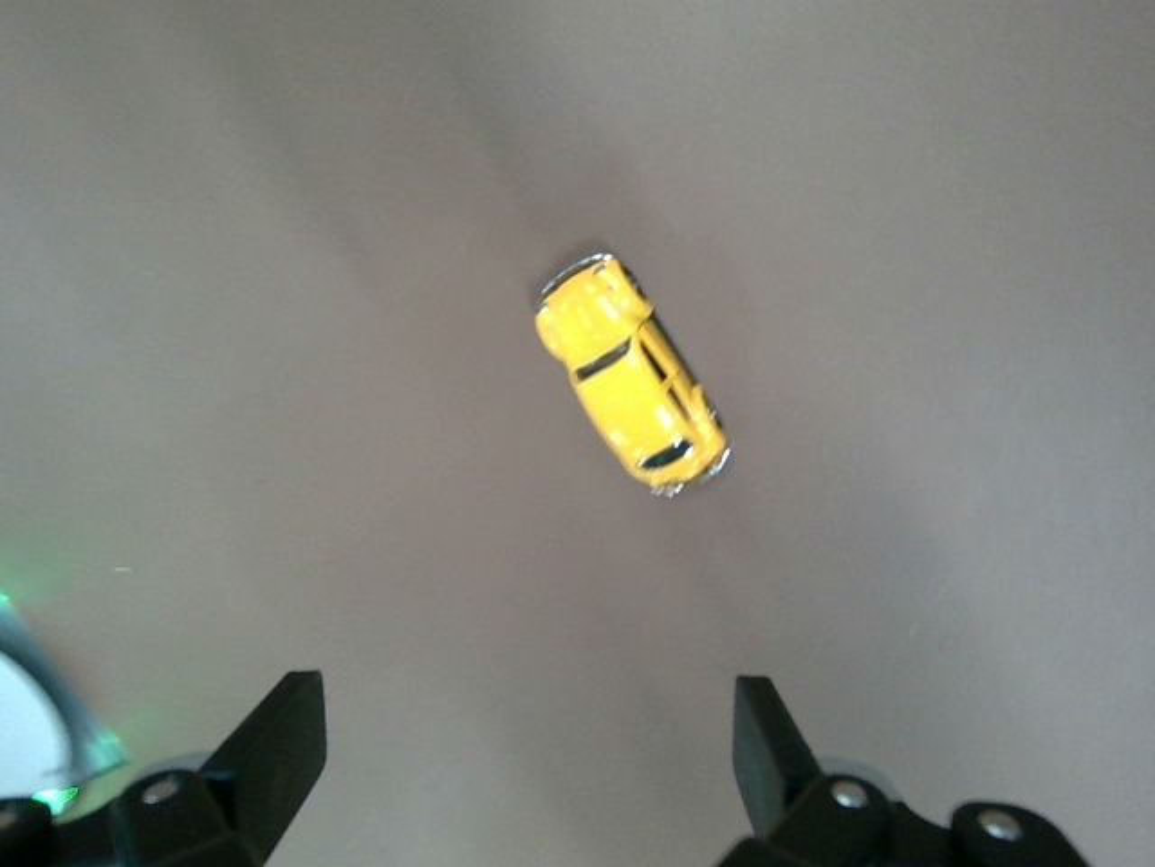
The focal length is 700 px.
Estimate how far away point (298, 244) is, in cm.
34.5
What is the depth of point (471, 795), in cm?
44.3
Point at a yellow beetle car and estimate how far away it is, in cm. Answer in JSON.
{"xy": [656, 416], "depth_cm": 29.4}
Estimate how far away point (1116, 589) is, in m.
0.30
